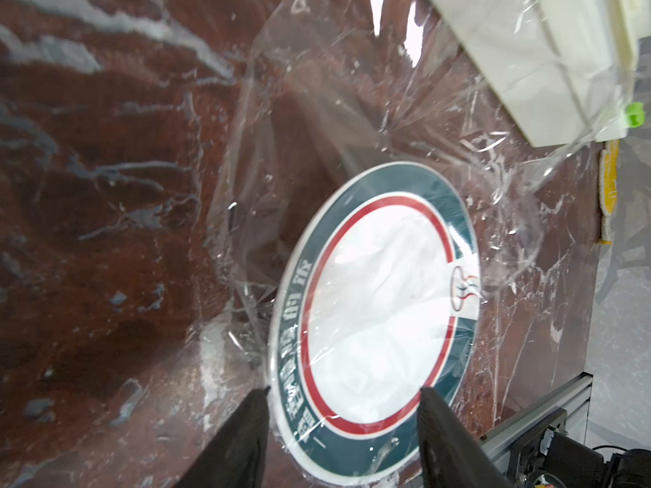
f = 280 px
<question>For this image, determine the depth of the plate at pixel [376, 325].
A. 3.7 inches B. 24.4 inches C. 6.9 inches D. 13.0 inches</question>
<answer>C</answer>
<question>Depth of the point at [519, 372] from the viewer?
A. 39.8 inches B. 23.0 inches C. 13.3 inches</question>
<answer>C</answer>
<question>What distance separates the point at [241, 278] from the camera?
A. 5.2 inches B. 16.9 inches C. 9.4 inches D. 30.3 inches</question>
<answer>A</answer>
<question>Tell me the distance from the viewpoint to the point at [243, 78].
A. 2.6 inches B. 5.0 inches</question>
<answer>B</answer>
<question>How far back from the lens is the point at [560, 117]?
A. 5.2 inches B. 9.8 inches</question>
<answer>B</answer>
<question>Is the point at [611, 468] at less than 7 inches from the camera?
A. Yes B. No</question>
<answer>B</answer>
